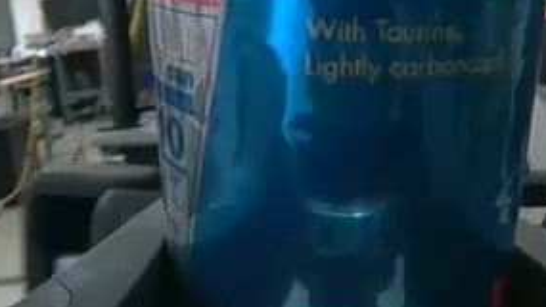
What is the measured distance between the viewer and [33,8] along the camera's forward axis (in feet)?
16.728

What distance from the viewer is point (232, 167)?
0.235ft

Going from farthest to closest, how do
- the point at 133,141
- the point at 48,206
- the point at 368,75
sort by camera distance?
1. the point at 133,141
2. the point at 48,206
3. the point at 368,75

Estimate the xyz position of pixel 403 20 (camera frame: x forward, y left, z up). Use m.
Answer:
(0.062, -0.013, 0.013)

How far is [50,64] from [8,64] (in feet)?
1.136

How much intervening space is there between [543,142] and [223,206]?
40.08 inches

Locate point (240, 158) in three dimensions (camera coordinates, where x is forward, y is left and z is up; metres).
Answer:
(0.071, 0.004, 0.000)

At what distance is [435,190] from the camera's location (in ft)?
0.228

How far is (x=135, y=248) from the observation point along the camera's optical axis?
0.084 m

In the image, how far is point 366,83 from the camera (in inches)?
2.52

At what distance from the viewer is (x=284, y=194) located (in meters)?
0.070

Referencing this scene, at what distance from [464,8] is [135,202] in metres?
0.127

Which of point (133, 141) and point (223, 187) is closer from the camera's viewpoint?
point (223, 187)

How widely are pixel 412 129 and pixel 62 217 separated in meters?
0.144

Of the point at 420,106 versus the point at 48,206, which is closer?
the point at 420,106

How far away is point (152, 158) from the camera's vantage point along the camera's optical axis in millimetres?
1023

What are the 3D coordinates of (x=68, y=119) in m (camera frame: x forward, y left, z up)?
(5.305, 1.758, 0.292)

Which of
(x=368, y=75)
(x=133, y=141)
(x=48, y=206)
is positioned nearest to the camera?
(x=368, y=75)

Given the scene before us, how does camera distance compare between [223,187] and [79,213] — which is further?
[79,213]

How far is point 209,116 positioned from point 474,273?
1.47 inches

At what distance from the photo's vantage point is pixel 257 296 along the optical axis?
0.076 metres

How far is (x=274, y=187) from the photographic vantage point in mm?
70

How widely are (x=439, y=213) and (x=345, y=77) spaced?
2.0cm
